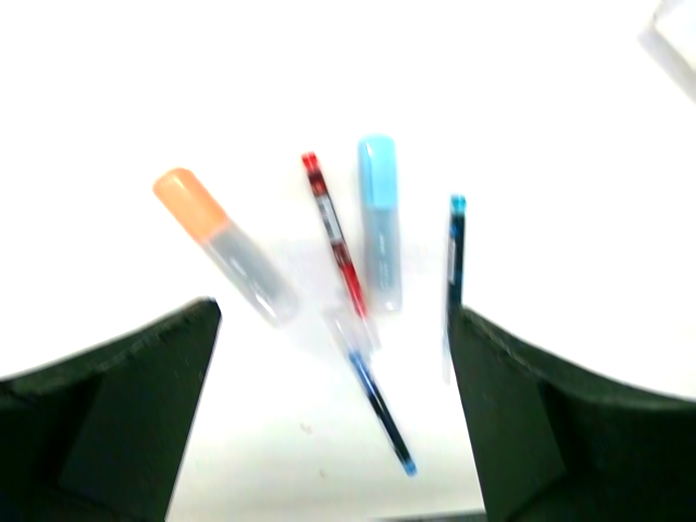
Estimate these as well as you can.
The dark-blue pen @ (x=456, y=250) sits thirty centimetres from the camera.
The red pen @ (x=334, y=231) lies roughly thirteen centimetres from the fingertips.
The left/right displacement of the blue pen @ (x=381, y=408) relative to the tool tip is three centimetres right.
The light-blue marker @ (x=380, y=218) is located fourteen centimetres from the end effector's fingertips.
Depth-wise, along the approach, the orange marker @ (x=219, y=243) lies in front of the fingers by ten centimetres.
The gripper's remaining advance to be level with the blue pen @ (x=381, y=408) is three centimetres.
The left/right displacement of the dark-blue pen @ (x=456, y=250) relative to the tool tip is eight centimetres right.
